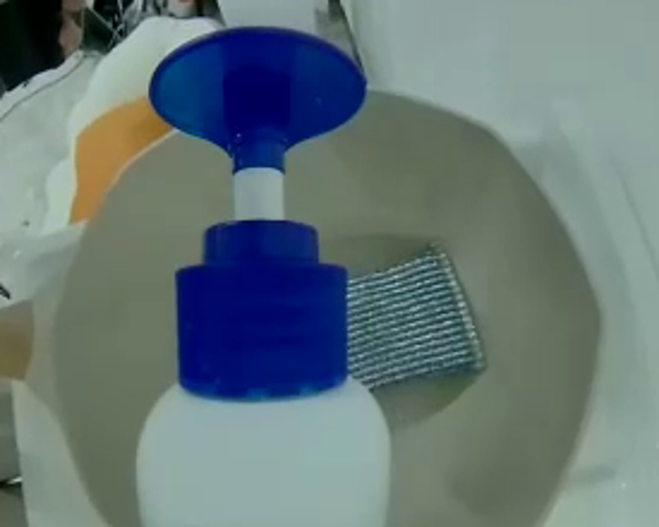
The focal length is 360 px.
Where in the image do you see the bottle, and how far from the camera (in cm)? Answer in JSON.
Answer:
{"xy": [255, 516], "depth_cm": 4.5}

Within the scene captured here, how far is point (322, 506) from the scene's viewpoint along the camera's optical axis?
48mm

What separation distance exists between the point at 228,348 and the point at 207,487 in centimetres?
2.3

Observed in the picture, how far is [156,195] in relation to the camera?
0.750 feet

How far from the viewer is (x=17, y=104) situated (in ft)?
5.212

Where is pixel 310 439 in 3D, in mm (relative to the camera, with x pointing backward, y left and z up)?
(-51, 3, -27)

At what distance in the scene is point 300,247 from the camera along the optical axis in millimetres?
65

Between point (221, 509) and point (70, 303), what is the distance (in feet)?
0.694

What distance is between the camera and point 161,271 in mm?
232

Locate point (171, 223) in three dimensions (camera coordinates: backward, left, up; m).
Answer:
(-0.235, 0.104, 0.030)

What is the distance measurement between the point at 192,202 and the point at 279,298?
0.681 feet

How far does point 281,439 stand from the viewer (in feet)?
0.164

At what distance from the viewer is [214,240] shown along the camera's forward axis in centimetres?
6.4

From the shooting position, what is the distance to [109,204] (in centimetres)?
21.4
